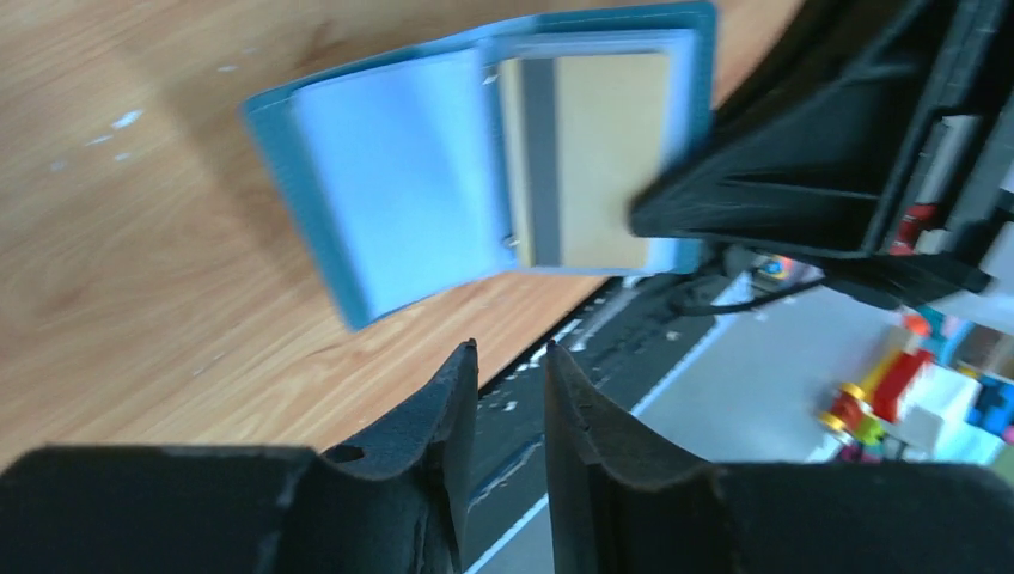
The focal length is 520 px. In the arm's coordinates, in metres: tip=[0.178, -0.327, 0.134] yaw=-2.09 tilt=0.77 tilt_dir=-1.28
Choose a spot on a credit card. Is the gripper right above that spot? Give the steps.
Credit card: pixel (592, 168)
Spot straight below the gripper: (412, 282)
Error right in the picture ≈ 0.058 m
Error up in the picture ≈ 0.045 m
Picture right, in the arm's axes = (cos(yaw), sin(yaw)) = (cos(-2.09), sin(-2.09)) = (-0.496, -0.868)
Picture up, in the arm's axes = (-sin(yaw), cos(yaw)) = (0.868, -0.496)
Move = error right × picture right + error up × picture up = 0.058 × (-0.496, -0.868) + 0.045 × (0.868, -0.496) = (0.010, -0.073) m
Goal = tip + move = (0.178, -0.327) + (0.010, -0.073) = (0.188, -0.400) m
Length of the move = √(0.010² + (-0.073)²) = 0.074 m
Lined up (within 0.02 m)? 0.074 ≥ 0.02, so no
